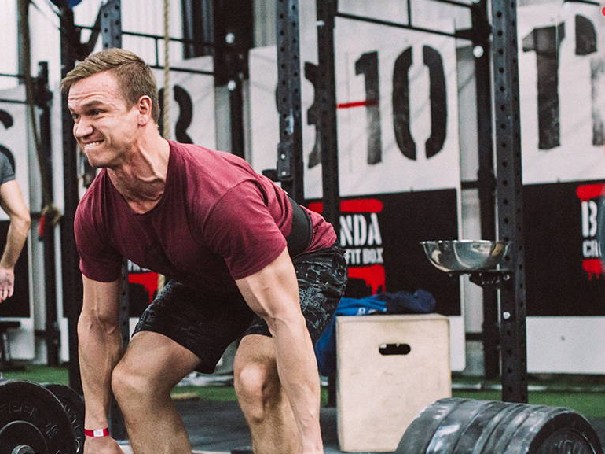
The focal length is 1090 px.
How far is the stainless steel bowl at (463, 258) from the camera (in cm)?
351.6
